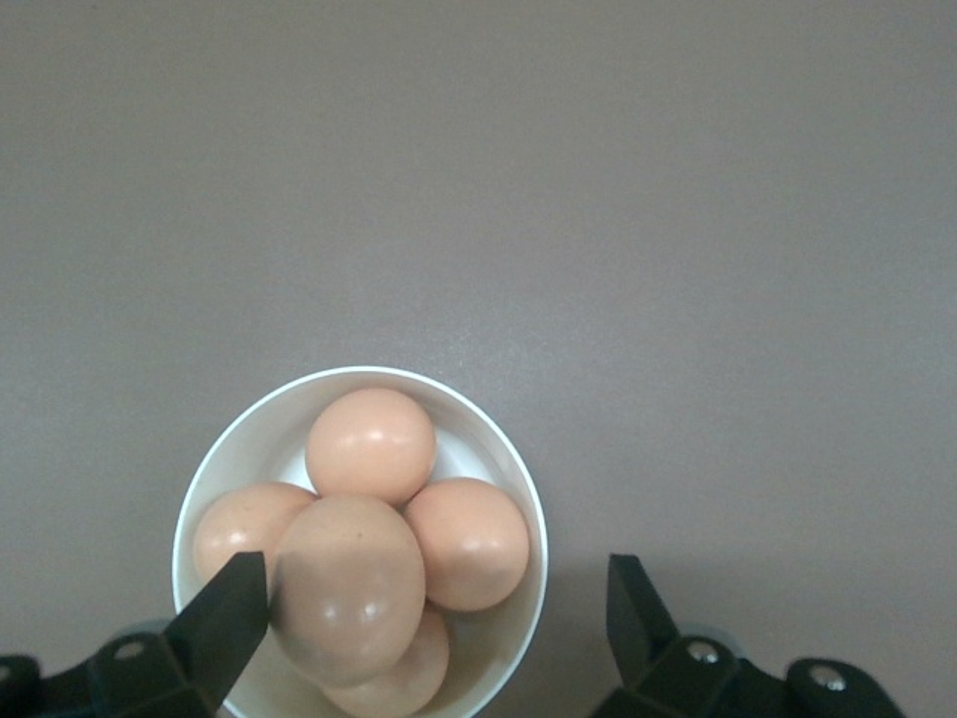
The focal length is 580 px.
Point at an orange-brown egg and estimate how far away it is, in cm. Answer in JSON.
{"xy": [470, 530], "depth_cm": 17.7}
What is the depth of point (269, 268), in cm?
25.1
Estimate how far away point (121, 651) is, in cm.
10.5
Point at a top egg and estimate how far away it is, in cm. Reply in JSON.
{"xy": [370, 445], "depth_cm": 18.5}
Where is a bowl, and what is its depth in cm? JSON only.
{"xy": [260, 448], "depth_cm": 19.9}
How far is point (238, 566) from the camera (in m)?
0.140
